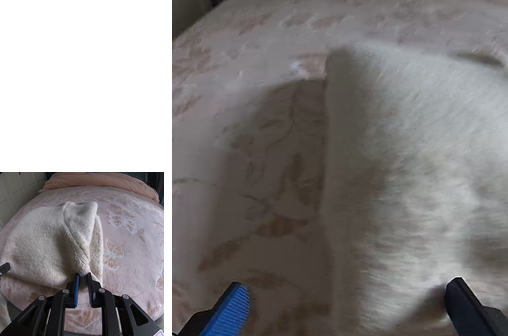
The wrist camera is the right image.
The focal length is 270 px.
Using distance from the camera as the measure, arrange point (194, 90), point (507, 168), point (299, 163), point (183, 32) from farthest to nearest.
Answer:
point (183, 32)
point (194, 90)
point (299, 163)
point (507, 168)

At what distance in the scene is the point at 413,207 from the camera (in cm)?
10.9

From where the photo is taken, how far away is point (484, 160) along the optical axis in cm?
12.5

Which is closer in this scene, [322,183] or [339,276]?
[339,276]

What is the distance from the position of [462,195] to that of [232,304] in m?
0.109

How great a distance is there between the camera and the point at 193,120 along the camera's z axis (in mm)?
259

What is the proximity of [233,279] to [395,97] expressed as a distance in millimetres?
143

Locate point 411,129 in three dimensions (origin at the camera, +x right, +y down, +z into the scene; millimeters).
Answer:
(34, -19, 131)

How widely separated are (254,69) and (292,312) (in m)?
0.283

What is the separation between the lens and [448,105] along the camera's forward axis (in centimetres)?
14.7

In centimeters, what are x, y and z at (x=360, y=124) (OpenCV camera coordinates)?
(1.0, -2.3, 14.1)

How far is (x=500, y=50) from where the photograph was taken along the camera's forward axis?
0.362 m

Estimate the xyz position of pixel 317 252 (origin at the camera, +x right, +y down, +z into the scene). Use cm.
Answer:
(-1.4, 5.0, 16.0)

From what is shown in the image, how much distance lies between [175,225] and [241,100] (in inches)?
5.86

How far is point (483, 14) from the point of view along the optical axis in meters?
0.502

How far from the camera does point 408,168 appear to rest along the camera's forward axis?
0.387ft

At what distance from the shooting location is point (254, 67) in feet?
1.053

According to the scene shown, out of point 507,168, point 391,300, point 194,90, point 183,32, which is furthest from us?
point 183,32

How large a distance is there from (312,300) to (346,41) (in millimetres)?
333

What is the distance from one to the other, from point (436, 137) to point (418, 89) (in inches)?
1.63

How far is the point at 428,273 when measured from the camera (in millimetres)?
101

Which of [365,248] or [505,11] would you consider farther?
[505,11]

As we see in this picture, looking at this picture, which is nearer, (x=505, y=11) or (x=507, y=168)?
(x=507, y=168)
